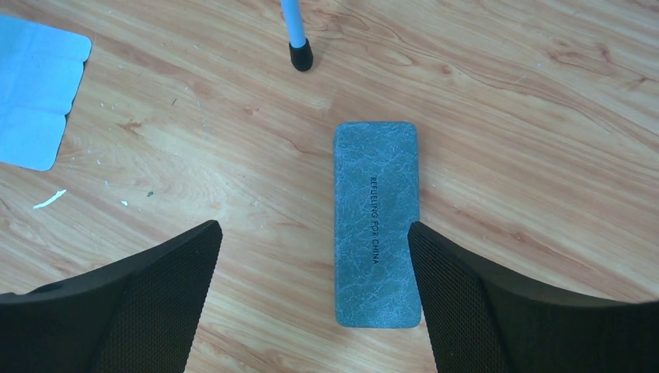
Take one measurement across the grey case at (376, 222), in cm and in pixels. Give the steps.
Actual span ≈ 15.7 cm
Edges: (375, 122), (378, 327)
Span in pixels = sqrt((378 - 375)^2 + (327 - 122)^2) = 205 px
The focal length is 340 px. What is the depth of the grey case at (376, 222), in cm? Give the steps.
Depth = focal length * actual span / span in pixels = 340 * 15.7 / 205 = 26.0 cm
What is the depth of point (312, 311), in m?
0.288
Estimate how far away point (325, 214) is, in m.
0.295
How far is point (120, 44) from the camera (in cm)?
31.7
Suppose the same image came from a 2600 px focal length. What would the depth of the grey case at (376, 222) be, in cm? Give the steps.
Depth = focal length * actual span / span in pixels = 2600 * 15.7 / 205 = 199.1 cm
